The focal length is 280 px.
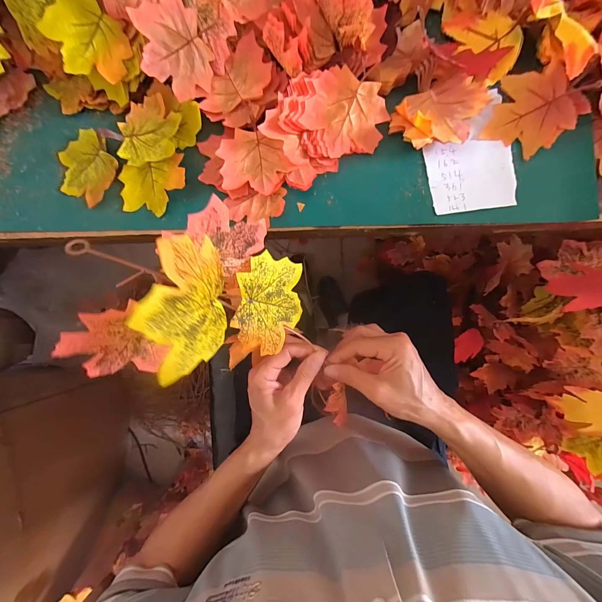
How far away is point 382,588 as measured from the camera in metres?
0.171

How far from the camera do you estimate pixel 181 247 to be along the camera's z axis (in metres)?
0.176

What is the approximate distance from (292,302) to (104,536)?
3.244ft

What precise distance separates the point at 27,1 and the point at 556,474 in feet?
2.492

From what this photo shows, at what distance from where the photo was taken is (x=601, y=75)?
0.274 metres

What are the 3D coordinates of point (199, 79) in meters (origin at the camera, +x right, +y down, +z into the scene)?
(-0.120, -0.260, 0.330)

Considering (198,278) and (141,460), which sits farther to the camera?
(141,460)

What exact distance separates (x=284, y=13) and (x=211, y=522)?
54.2 centimetres

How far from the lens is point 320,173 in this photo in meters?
0.337

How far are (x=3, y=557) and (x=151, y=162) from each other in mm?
837

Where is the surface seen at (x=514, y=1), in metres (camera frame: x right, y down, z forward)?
(0.232, -0.325, 0.305)

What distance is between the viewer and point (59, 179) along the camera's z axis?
1.204ft

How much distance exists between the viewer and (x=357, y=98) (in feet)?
1.013

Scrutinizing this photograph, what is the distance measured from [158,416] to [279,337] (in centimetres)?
92.7

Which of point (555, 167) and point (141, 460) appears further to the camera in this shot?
point (141, 460)

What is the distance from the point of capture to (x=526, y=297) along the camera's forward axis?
1.916 ft

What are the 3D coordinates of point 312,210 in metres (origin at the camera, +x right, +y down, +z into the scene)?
(0.014, -0.109, 0.338)

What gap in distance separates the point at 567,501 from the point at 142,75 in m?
0.646

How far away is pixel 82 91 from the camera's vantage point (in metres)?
0.361

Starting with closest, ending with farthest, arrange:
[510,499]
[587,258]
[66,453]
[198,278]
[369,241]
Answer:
[198,278]
[510,499]
[587,258]
[66,453]
[369,241]

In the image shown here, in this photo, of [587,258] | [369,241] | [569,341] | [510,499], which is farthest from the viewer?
[369,241]

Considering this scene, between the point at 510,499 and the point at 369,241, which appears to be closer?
the point at 510,499

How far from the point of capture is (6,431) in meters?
0.593
